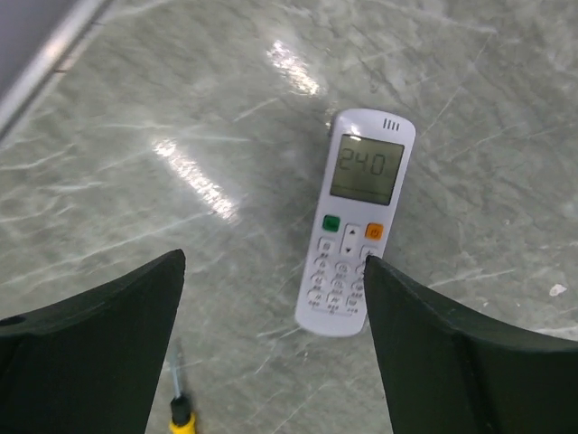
> Please report the distance between the fingertips and the screwdriver at pixel (183, 419). (Unit: metres) Number only.
0.195
> Check the distance from my fingertips to the white remote control at pixel (372, 140). (Unit: metres) Number only.
0.095
